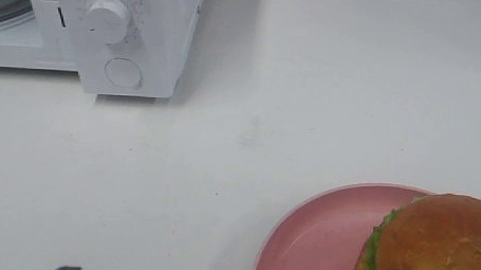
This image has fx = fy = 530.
Operator: Suppose the robot picks up the burger, then the round button at pixel column 123, row 72. Which way does its hand move between the picks, right or left?
1) right
2) left
Robot: 2)
Operator: In a mirrored copy of this image, which would be further left, the round button at pixel column 123, row 72 or the burger?
1) the round button
2) the burger
Robot: 2)
Operator: Considering only the round button at pixel column 123, row 72 and the burger, is the round button at pixel column 123, row 72 in the background or the foreground?
1) the background
2) the foreground
Robot: 1)
Operator: If the camera pans steadily, which direction, left or right, makes the microwave at pixel column 104, row 7 drop out of view soonest?
1) right
2) left
Robot: 1)
Operator: If you cropped rows off the top of the photo one at a time, which of the burger or the round button at pixel column 123, row 72 would disappear first?
1) the round button
2) the burger
Robot: 1)
Operator: Moving straight from the camera at a steady speed, which of the round button at pixel column 123, row 72 or the burger would be reached sooner?
1) the round button
2) the burger
Robot: 2)
